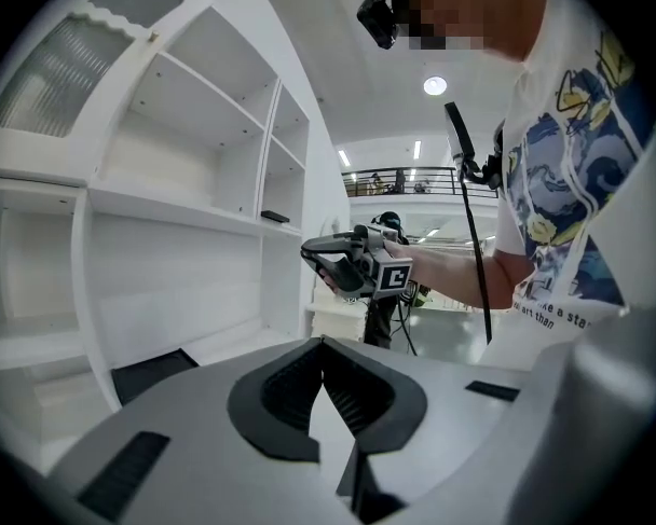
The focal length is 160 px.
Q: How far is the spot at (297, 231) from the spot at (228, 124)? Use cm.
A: 50.8
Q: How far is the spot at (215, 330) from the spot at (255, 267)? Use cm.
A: 35.6
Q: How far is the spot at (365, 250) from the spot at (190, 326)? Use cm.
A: 64.7
